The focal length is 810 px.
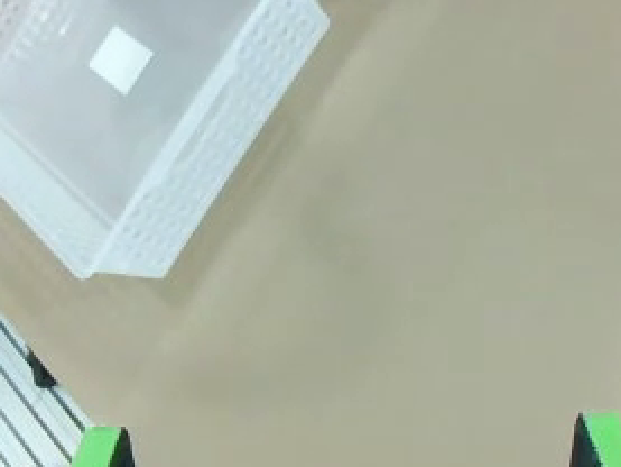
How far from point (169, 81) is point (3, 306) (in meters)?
0.204

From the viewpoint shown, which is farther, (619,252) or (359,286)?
(359,286)

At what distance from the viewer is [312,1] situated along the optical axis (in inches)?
17.99

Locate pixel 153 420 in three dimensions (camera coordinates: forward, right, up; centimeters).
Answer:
(48.6, -9.7, -11.5)

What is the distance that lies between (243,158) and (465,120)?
141 millimetres

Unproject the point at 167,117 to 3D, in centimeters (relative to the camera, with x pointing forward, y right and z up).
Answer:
(53.1, -9.5, 7.6)

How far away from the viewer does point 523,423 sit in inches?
15.25

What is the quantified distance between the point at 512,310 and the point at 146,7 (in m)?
0.339

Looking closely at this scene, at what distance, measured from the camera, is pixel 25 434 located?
709 millimetres

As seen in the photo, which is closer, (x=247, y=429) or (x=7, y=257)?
(x=247, y=429)

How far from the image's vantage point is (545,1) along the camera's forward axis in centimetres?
42.9

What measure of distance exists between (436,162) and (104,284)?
234 millimetres

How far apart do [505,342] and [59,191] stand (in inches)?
12.61

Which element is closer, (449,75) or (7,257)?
(449,75)

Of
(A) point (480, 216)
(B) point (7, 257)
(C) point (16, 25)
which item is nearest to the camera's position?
(A) point (480, 216)

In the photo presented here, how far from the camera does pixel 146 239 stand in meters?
0.465

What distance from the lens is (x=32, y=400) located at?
71.0cm

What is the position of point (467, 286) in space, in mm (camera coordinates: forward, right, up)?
(416, 81, -28)

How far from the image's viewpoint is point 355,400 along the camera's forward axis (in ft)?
1.413

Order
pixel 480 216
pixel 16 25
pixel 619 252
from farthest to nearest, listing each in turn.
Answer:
pixel 16 25, pixel 480 216, pixel 619 252

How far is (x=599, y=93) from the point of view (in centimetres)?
40.5

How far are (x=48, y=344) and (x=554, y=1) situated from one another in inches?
15.48

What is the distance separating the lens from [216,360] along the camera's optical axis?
0.475 m
